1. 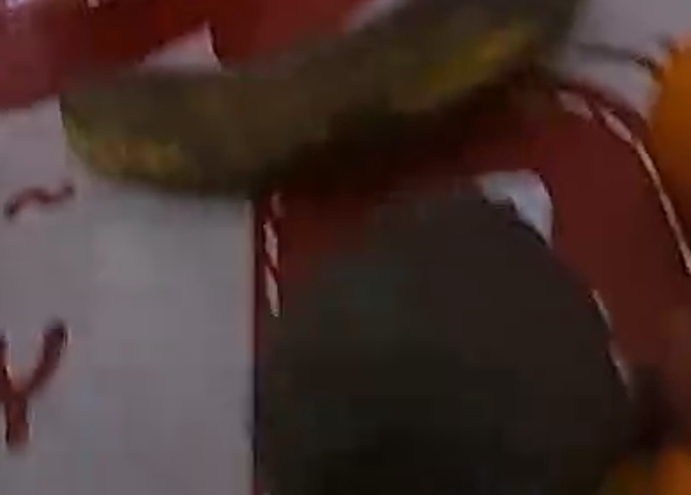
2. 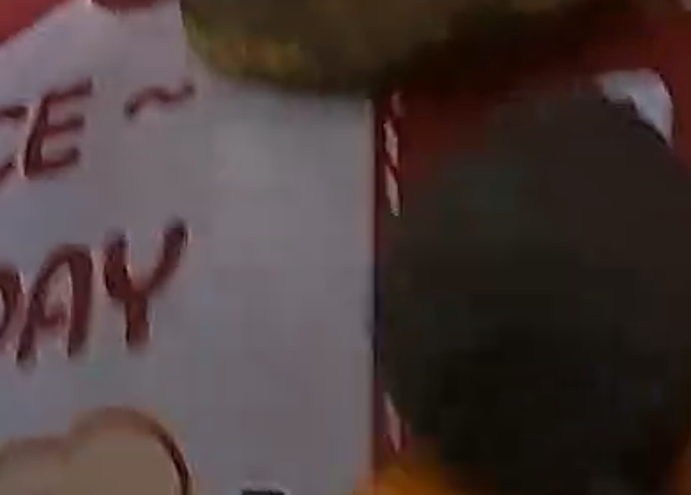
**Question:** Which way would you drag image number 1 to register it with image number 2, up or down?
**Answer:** up

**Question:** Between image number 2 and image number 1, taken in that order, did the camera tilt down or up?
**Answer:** up

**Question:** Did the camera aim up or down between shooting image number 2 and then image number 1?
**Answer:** up

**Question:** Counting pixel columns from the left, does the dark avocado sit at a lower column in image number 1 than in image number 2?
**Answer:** yes

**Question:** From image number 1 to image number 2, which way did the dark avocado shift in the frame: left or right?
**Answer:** right

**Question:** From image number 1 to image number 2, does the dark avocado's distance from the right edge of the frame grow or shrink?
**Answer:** shrink

